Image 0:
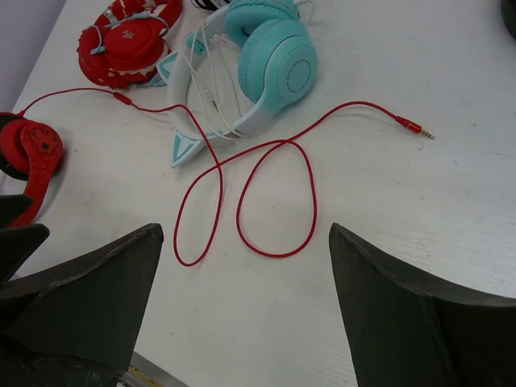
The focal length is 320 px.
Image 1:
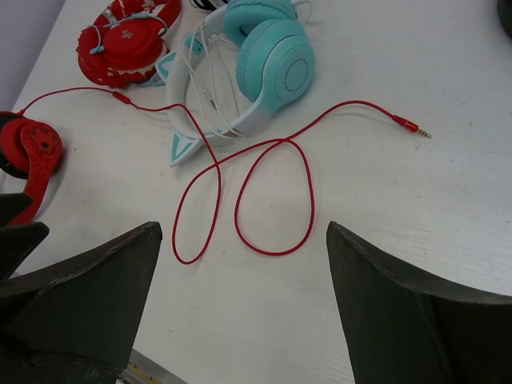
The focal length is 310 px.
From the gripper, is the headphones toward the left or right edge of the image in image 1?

Left.

